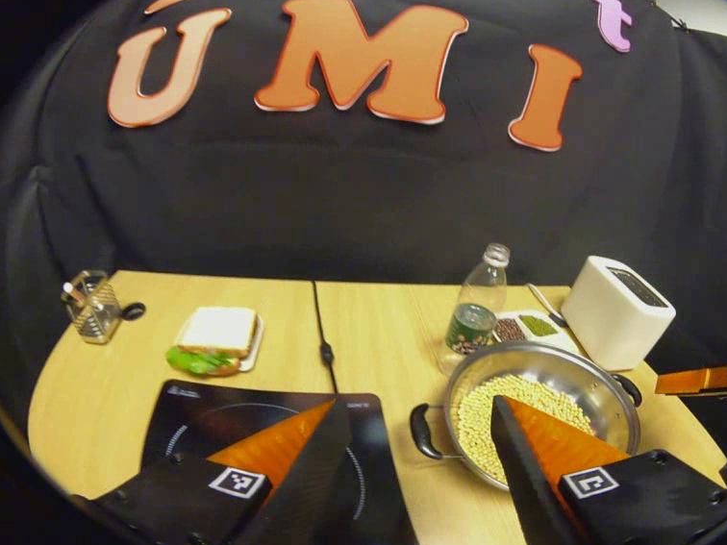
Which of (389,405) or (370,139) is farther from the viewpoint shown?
(370,139)

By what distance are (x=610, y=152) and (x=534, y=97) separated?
279mm

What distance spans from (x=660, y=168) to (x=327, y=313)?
3.329 ft

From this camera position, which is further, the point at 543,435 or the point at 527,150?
the point at 527,150

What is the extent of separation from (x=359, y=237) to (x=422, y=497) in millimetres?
560

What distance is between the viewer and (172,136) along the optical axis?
48.0 cm

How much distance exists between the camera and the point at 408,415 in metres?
0.370

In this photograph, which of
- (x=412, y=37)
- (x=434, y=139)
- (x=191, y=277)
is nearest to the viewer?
(x=412, y=37)

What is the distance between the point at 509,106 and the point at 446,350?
21.08 inches

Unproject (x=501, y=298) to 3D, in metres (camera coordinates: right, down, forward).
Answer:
(0.178, 0.039, 0.364)

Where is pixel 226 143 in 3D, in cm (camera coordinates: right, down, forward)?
(-28.2, -28.1, 50.8)

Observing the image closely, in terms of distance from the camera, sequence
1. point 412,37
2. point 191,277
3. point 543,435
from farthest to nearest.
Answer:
point 191,277 > point 412,37 > point 543,435

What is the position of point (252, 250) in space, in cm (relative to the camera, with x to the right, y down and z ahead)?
(-25.9, -5.6, 67.1)

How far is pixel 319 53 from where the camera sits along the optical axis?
0.397m

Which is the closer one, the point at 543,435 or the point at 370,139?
the point at 543,435

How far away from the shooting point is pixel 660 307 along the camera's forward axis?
36.0cm

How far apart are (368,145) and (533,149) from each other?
0.350m

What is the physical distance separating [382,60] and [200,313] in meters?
0.581

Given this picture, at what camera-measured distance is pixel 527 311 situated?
1.974 ft

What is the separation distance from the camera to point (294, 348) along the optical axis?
47.6 centimetres

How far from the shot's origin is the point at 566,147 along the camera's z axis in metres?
0.517

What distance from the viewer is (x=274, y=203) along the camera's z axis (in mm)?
602

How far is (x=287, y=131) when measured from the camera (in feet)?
1.650
